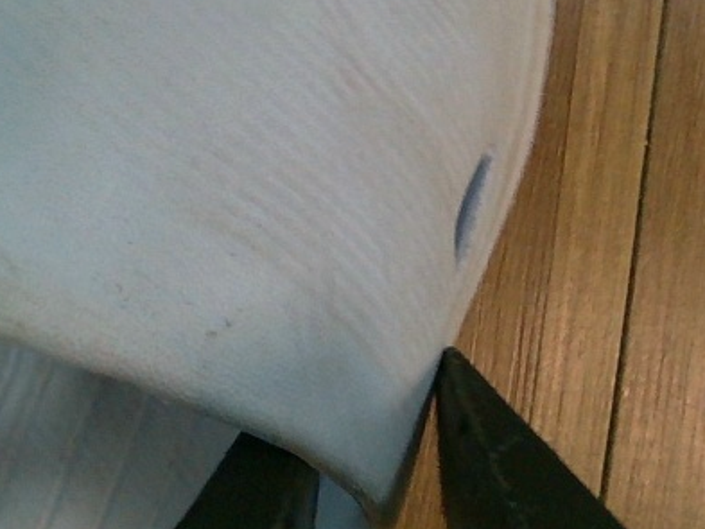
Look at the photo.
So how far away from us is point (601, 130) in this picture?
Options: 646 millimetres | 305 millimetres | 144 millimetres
144 millimetres
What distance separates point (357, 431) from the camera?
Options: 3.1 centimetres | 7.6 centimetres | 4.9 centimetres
7.6 centimetres
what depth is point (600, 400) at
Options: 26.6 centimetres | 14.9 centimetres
14.9 centimetres
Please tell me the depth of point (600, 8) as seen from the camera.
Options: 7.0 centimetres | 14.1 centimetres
14.1 centimetres
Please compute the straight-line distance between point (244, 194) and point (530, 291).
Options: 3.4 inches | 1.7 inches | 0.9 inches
3.4 inches
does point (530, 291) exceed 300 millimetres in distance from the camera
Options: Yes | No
No
